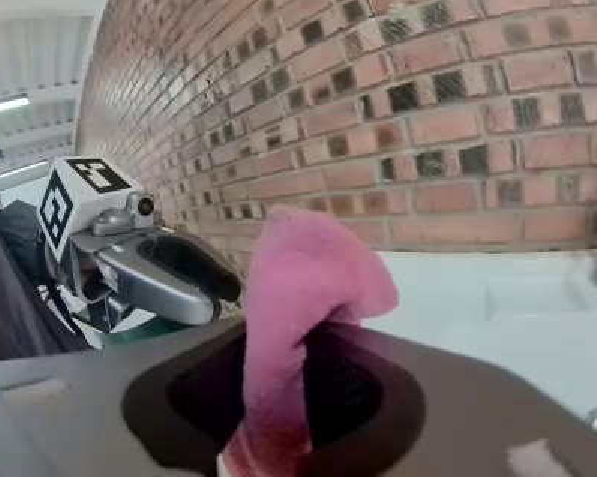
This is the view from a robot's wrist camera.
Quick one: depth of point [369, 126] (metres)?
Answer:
0.382
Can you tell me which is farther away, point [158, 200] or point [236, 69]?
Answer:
point [158, 200]
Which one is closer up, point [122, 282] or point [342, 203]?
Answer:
point [122, 282]
